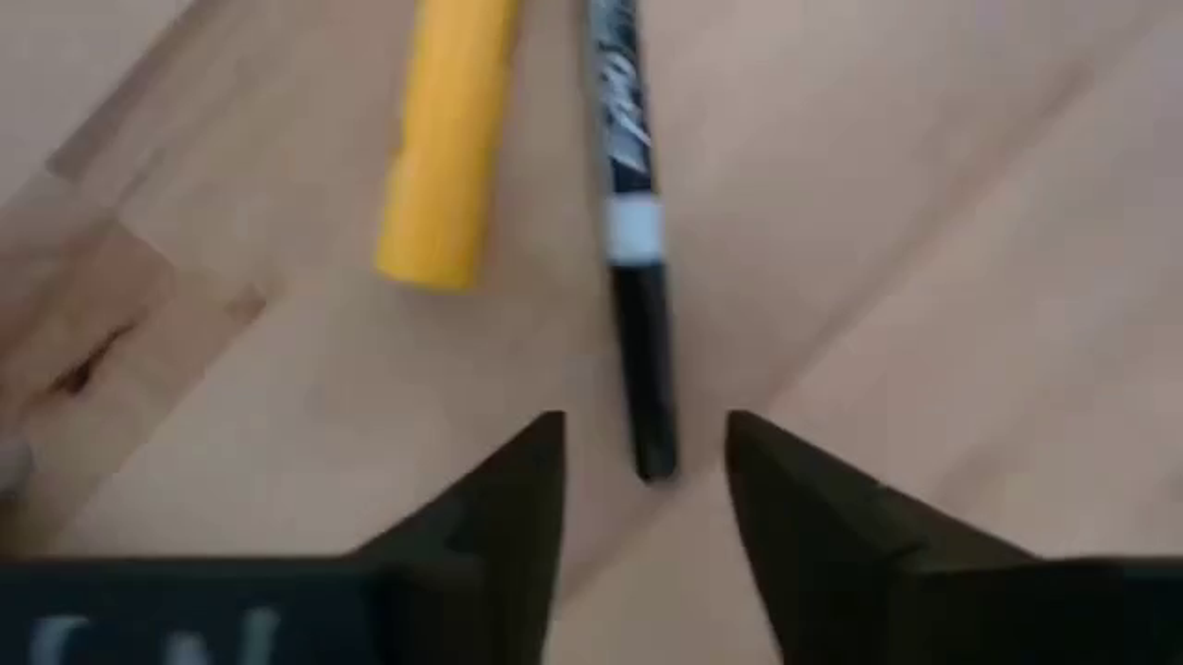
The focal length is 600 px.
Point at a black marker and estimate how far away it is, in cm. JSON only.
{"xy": [633, 278], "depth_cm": 12.0}
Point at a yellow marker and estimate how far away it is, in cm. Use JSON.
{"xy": [448, 148], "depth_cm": 10.6}
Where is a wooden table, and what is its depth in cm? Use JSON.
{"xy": [962, 278], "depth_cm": 13.7}
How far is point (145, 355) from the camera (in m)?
0.119
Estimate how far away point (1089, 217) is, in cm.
13.8
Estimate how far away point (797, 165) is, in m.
0.128
